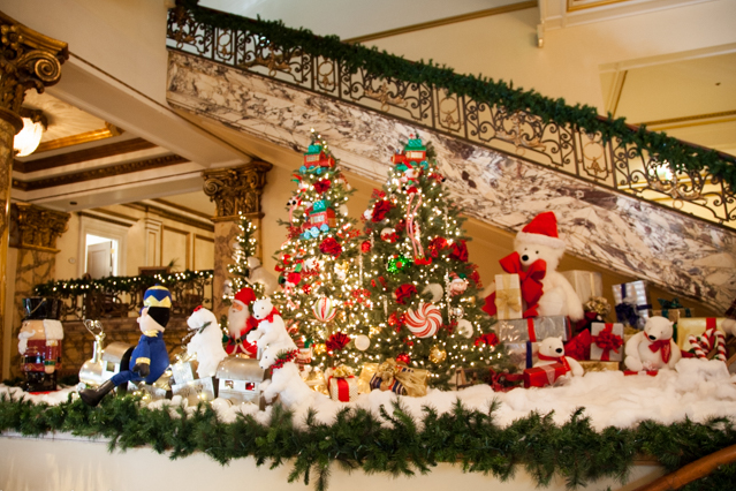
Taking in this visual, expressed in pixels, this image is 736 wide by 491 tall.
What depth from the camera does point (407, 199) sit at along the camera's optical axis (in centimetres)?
502

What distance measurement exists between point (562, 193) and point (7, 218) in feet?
19.8

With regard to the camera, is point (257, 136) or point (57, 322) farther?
point (257, 136)

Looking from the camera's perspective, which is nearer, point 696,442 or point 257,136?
point 696,442

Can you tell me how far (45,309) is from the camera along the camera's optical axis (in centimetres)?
440

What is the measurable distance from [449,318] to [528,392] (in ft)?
4.18

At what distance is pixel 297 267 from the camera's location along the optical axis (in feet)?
17.5

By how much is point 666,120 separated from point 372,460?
11.9 meters

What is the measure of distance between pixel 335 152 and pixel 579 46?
500 centimetres

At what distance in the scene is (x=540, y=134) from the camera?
6.48 metres

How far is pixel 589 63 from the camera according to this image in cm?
879

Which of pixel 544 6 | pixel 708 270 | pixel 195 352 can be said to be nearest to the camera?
pixel 195 352

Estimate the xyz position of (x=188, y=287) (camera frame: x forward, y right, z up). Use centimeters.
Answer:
(997, -349, -82)

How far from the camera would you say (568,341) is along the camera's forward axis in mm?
5325

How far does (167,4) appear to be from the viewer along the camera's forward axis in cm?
779

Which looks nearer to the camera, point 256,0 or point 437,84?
point 437,84

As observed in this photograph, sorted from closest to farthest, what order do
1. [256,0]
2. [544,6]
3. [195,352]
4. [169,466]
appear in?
[169,466], [195,352], [544,6], [256,0]

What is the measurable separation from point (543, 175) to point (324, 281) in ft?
10.2

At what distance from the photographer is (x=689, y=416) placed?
2.57 metres

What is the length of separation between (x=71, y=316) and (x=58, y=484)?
9.26 m

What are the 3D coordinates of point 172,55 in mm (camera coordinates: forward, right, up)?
(7687, -2946, 2852)

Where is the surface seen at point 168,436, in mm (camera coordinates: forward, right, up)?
(2752, -1067, -1020)

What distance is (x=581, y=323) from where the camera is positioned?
5.48 metres
